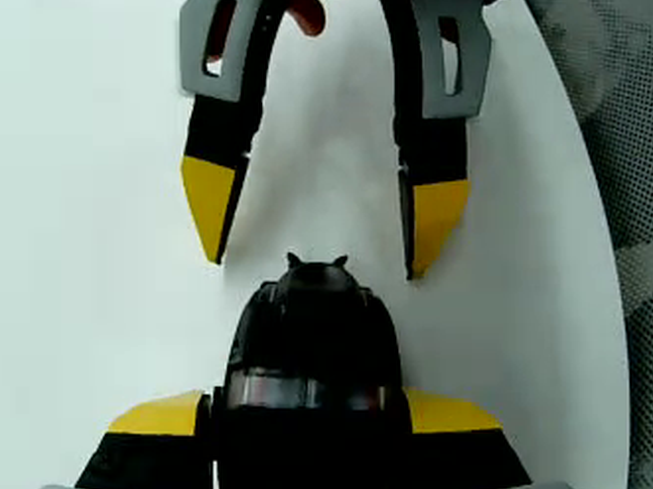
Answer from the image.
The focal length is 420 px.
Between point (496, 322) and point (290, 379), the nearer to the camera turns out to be point (290, 379).
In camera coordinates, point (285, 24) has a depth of 24.4 cm.
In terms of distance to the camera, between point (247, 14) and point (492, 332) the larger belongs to point (492, 332).
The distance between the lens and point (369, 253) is 19.3 cm.
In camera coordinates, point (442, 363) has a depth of 17.6 cm.
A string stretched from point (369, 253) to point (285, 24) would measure 16.2 cm.
